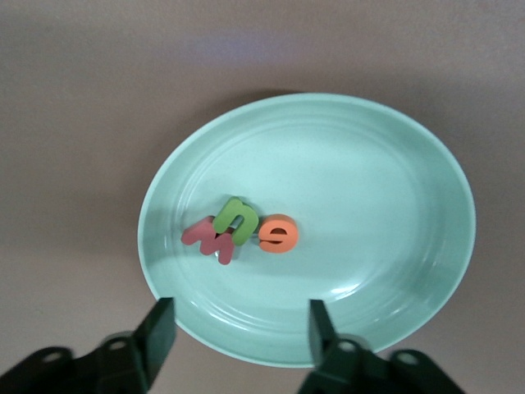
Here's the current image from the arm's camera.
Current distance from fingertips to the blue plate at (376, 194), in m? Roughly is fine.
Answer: Approximately 0.11 metres.
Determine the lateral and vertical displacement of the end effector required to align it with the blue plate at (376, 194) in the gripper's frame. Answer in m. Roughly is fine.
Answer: Right 0.08 metres; up 0.06 metres.
